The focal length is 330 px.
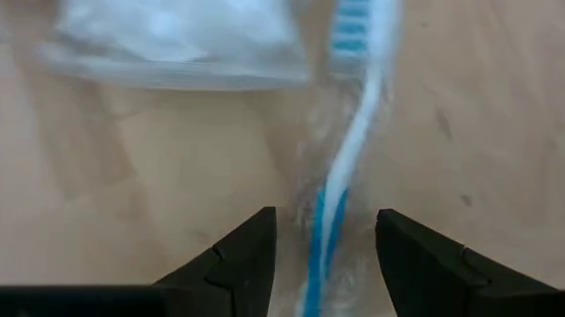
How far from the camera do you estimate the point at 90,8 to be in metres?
0.114

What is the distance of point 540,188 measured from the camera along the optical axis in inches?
4.48

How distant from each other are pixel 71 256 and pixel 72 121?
0.051 meters

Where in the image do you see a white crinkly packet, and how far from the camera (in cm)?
(179,30), 11.3 cm

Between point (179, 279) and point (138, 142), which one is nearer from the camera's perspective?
point (179, 279)

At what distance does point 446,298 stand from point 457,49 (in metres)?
0.092

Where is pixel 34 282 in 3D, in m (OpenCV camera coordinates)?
(-0.093, 0.047, 0.124)

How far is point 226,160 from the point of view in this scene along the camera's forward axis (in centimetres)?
12.0

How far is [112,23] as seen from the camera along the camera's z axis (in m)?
0.114

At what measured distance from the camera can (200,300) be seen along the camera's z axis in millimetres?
46

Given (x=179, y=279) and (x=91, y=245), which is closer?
(x=179, y=279)

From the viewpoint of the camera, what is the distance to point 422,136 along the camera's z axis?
11.7 centimetres

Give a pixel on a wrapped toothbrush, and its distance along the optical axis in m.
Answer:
(337,191), 0.116 m

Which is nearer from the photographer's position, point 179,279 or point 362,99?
point 179,279

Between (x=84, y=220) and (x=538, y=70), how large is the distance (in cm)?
17.5

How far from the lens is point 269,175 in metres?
0.119

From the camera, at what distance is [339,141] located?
0.390 feet

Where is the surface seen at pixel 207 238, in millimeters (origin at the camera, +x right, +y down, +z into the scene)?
(-27, 29, 120)

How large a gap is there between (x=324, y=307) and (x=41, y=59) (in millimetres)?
139
